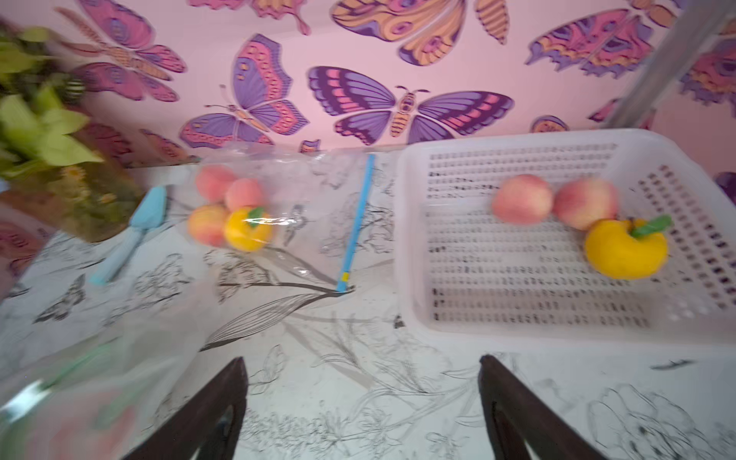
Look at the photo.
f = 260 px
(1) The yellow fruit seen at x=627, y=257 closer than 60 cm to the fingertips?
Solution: yes
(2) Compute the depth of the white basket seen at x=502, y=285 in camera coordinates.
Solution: 36.2 cm
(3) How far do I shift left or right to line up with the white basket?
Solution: 19.5 cm to the right
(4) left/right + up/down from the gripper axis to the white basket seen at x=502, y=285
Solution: 19.5 cm to the right and 14.3 cm down
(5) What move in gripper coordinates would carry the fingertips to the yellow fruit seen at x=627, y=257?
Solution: 30.9 cm to the right, 7.8 cm down and 19.5 cm forward
